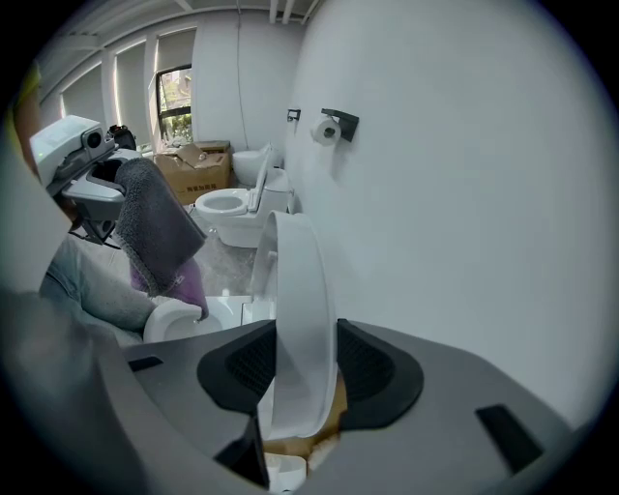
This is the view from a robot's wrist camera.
toilet-roll holder position in the image: (334,125)
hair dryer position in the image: can't see any hair dryer
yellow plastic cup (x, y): no yellow plastic cup in view
